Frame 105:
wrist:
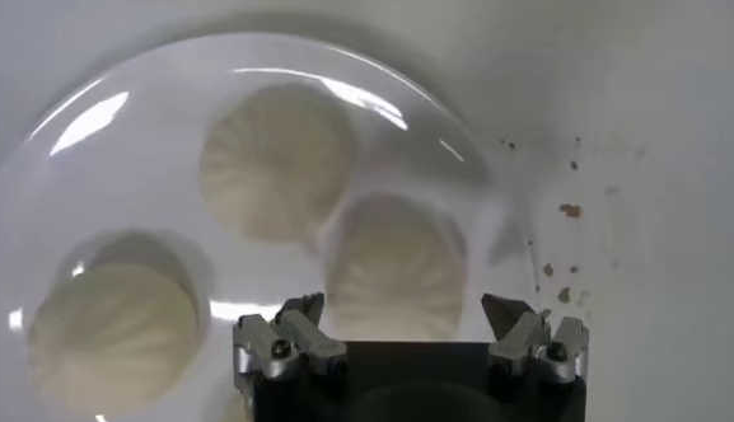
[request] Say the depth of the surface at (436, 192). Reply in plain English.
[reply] It's about 256 mm away.
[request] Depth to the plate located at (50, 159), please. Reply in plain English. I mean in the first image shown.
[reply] 230 mm, roughly.
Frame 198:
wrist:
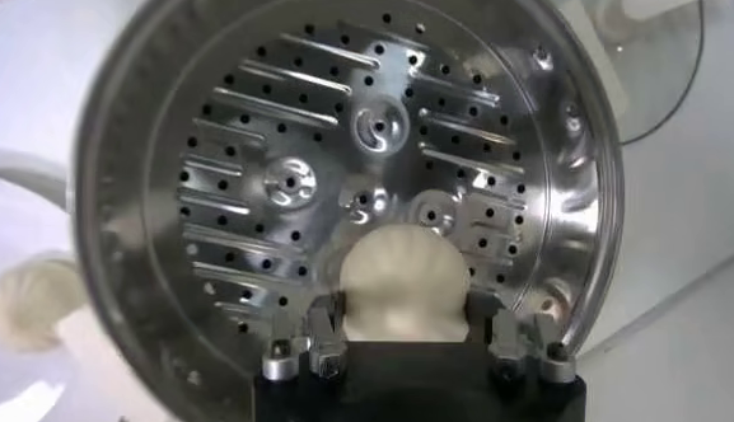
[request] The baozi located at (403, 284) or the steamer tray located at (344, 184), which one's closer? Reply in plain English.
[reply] Looks like the baozi.
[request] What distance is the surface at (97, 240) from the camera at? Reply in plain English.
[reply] Roughly 216 mm.
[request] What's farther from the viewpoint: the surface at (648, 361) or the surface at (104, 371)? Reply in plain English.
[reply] Farther: the surface at (648, 361)
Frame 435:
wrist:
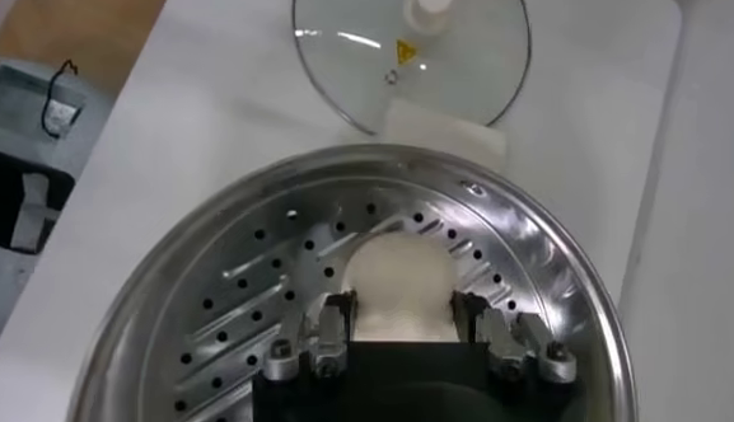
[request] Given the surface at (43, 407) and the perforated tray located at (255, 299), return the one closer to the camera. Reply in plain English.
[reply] Pretty sure it's the perforated tray located at (255, 299).
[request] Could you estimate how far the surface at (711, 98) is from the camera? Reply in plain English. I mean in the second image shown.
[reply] Roughly 520 mm from the viewpoint.
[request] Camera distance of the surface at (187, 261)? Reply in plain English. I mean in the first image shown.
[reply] Close to 253 mm.
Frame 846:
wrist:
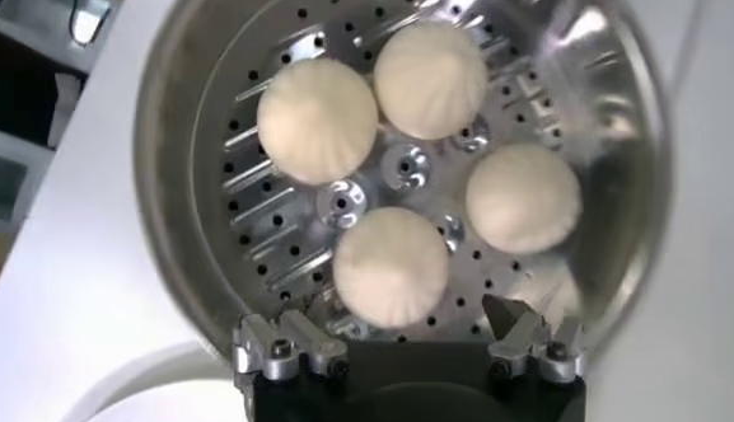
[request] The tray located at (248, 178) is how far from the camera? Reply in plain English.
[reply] I'd estimate 279 mm.
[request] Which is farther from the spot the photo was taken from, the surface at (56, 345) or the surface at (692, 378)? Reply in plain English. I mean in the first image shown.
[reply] the surface at (692, 378)
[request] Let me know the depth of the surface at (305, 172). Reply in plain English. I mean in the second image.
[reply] Roughly 289 mm.
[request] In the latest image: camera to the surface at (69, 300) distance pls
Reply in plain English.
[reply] The surface at (69, 300) sits about 404 mm away.
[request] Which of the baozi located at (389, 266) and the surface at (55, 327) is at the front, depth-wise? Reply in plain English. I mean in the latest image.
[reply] The baozi located at (389, 266), it seems.
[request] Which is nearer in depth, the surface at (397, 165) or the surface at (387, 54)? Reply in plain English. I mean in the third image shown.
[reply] Should be the surface at (397, 165).
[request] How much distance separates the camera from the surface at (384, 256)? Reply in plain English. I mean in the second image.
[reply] Looks like 236 mm.
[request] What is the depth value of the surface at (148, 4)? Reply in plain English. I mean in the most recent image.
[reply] The depth is 429 mm.
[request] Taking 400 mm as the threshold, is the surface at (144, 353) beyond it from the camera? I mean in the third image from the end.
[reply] nope
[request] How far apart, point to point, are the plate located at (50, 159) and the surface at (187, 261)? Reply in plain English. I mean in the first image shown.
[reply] About 88 mm, straight-line.
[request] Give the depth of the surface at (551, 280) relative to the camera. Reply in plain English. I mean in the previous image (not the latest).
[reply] Looks like 274 mm.
